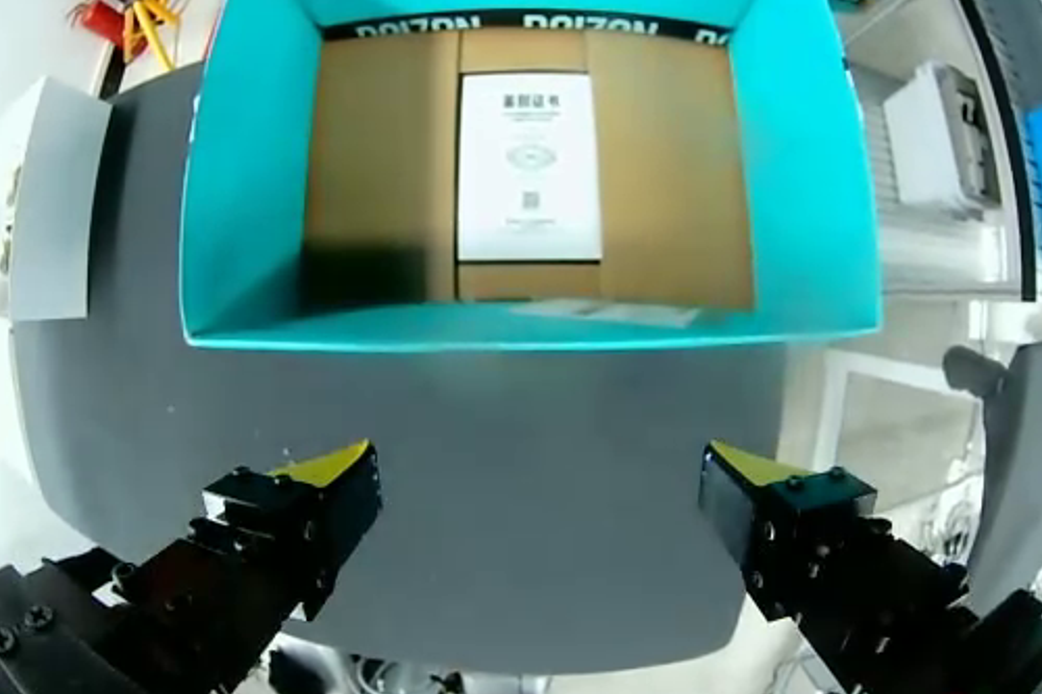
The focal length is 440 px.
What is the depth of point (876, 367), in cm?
101.8
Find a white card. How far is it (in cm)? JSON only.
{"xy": [528, 169], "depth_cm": 34.6}
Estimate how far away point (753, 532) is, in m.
0.08
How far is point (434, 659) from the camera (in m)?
0.35
